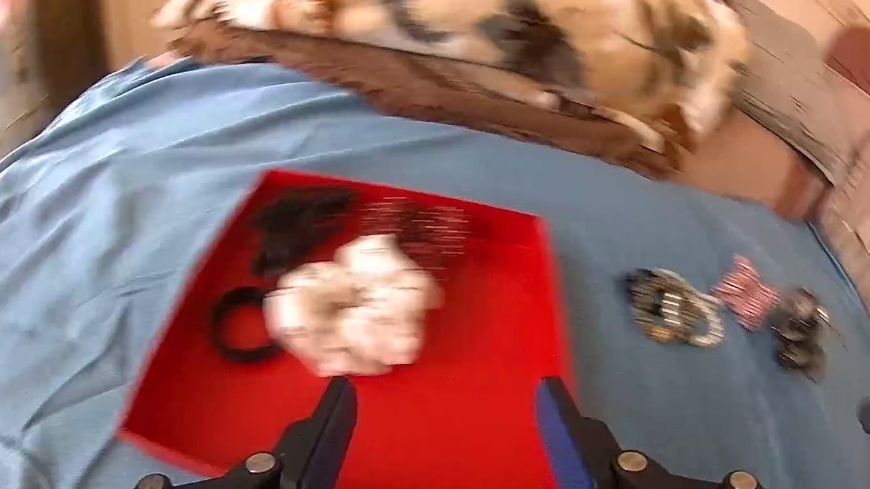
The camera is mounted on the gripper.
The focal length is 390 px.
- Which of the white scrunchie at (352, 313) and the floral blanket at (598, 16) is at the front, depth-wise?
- the white scrunchie
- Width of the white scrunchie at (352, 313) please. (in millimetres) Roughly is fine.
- about 92 mm
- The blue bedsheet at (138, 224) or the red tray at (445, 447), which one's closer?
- the red tray
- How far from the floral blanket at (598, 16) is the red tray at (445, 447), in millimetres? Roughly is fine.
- about 479 mm
